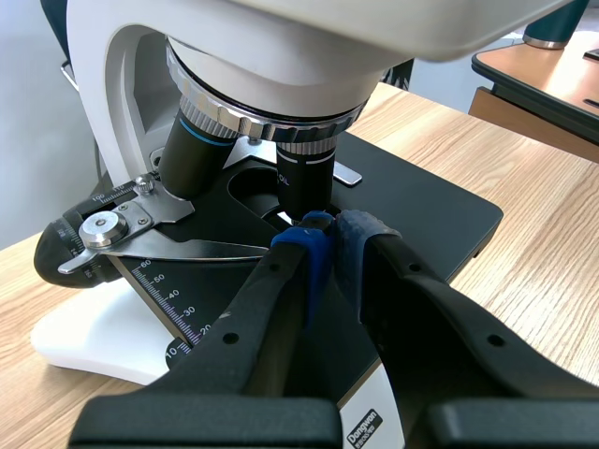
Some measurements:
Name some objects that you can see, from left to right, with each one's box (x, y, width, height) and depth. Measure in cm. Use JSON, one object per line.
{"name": "white microscope", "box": [32, 0, 535, 447], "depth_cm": 11.5}
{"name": "teal tumbler", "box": [523, 0, 67, 50], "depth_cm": 79.7}

